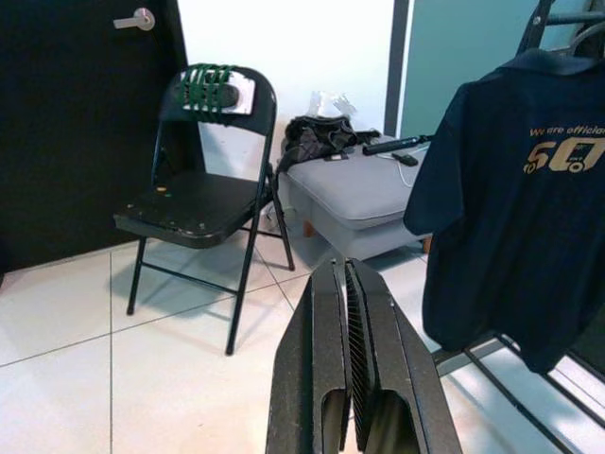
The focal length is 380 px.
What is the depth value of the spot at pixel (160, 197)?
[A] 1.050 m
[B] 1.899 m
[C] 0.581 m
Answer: A
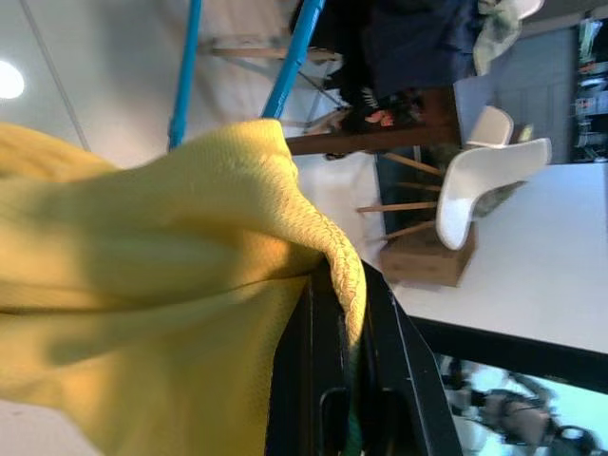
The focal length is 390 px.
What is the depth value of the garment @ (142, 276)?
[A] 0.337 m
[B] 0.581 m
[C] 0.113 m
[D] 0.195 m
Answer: C
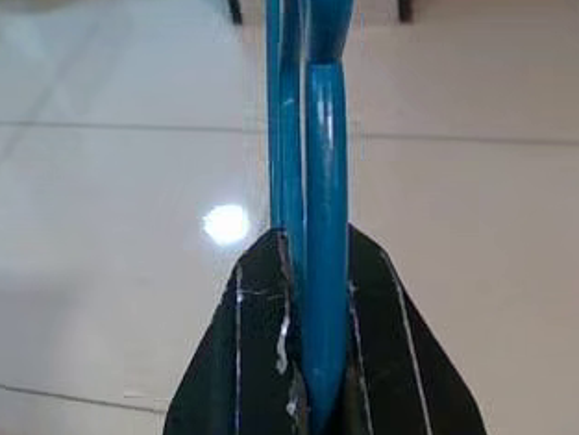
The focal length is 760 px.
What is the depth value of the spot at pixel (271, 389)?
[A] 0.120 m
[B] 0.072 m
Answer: B
